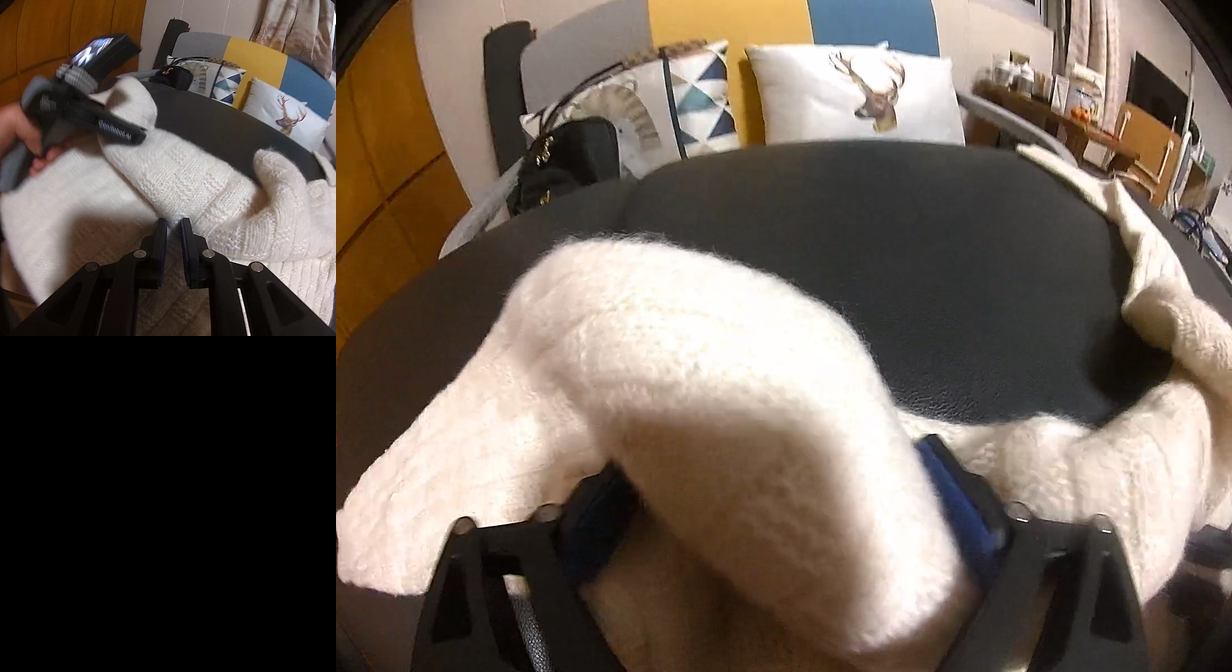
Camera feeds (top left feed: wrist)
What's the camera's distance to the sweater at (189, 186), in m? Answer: 0.135 m
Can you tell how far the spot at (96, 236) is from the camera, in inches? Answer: 4.5 in
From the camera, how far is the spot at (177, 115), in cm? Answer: 33.2 cm
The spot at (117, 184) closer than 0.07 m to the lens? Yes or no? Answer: no
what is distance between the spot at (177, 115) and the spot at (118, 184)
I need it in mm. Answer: 232 mm
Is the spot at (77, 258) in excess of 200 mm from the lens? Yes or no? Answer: no
